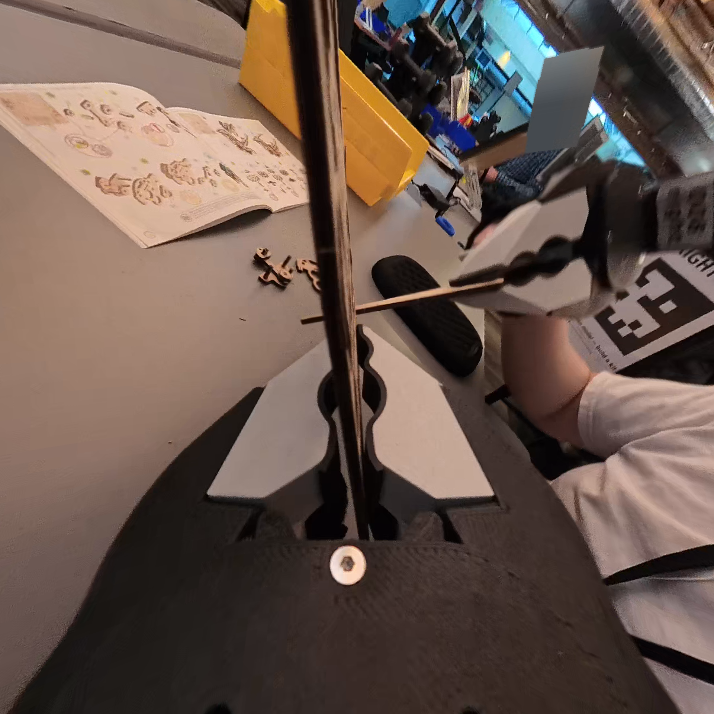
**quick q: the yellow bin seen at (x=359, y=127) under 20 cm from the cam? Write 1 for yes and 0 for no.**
0

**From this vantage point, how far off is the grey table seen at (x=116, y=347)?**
15.9 cm.

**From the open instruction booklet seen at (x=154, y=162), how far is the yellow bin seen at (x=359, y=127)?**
30.9 cm.

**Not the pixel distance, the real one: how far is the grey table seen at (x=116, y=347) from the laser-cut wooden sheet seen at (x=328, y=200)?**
16.4 cm.

